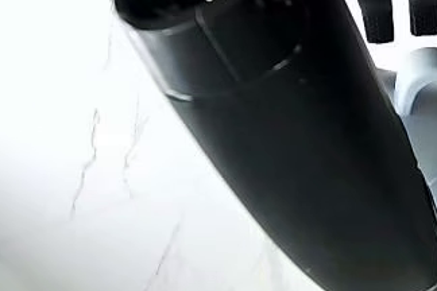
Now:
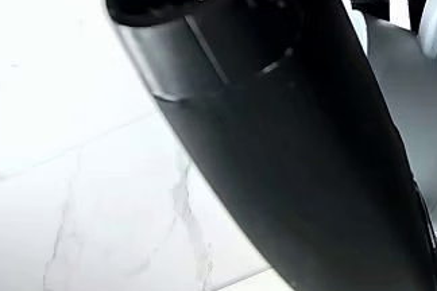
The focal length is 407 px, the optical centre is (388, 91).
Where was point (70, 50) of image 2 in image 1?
hidden
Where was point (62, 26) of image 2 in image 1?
hidden
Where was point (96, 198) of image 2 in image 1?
[201, 225]
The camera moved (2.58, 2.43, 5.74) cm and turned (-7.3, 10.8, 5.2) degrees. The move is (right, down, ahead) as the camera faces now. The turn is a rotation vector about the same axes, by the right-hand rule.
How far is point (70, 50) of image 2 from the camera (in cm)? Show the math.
Match in image 1: hidden, so can't triangulate
Estimated depth ≈ 88.6 cm
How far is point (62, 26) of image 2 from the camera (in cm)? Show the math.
Match in image 1: hidden, so can't triangulate
Estimated depth ≈ 85.5 cm
